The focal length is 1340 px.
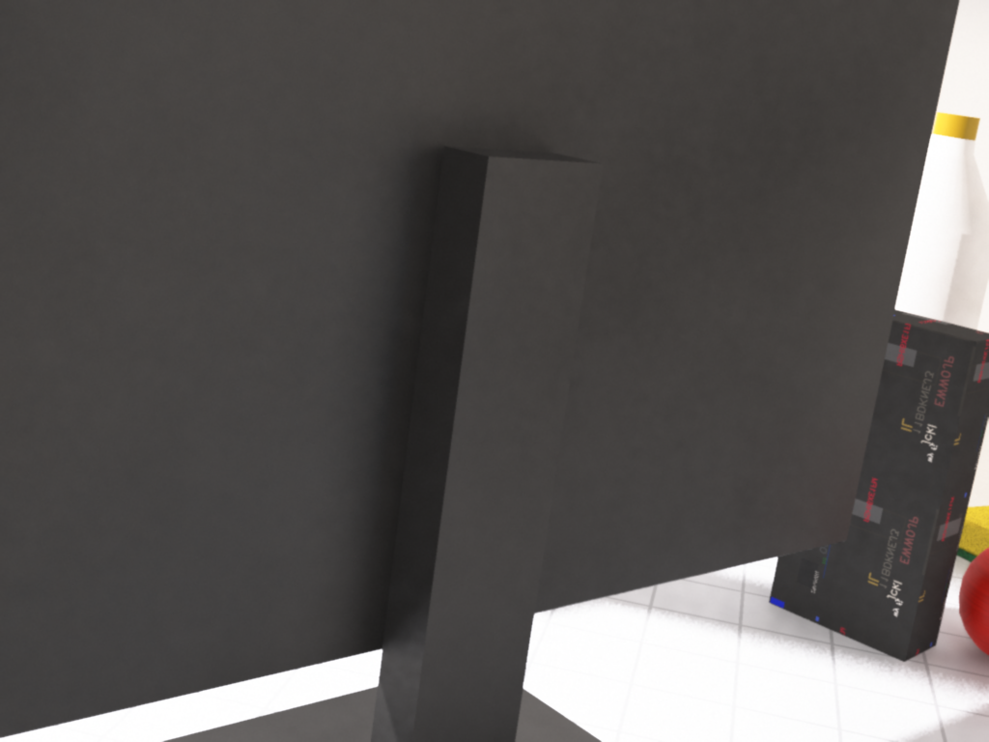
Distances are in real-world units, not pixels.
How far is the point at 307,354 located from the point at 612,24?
0.574 feet

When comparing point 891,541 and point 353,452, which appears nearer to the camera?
point 353,452

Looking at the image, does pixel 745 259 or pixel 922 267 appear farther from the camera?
pixel 922 267

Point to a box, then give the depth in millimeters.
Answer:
(902, 496), 773 millimeters

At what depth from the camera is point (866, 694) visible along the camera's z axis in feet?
2.408

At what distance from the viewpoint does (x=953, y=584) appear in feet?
3.019

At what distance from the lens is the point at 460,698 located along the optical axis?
20.44 inches

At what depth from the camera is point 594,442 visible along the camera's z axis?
569 mm

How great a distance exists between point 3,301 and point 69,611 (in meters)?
0.106

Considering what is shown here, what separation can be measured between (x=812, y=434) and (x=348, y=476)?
28.3 centimetres

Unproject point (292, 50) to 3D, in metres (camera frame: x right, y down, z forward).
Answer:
(-0.065, -0.102, 0.426)

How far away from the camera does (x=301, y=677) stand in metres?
0.666

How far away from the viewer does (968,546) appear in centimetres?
96.9

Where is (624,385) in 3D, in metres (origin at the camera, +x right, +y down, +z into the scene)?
(0.056, 0.006, 0.572)

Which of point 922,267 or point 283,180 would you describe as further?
point 922,267

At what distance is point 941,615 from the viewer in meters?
0.803

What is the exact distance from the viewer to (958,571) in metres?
0.946

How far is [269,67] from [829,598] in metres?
0.531
